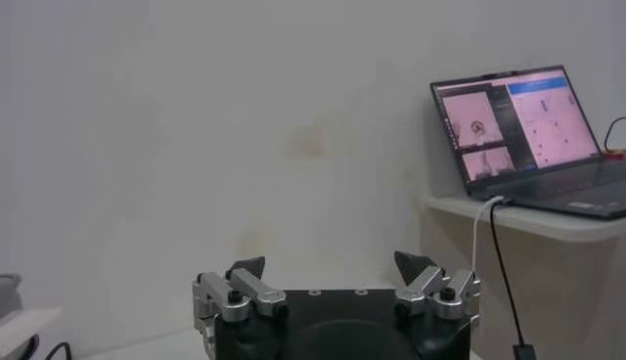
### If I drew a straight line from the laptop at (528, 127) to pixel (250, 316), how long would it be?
about 79.1 cm

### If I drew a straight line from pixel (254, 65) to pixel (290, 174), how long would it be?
about 22.9 cm

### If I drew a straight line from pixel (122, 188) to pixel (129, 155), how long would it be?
about 6.3 cm

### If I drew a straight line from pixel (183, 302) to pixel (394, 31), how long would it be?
about 72.1 cm

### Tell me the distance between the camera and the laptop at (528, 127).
about 72.1 cm

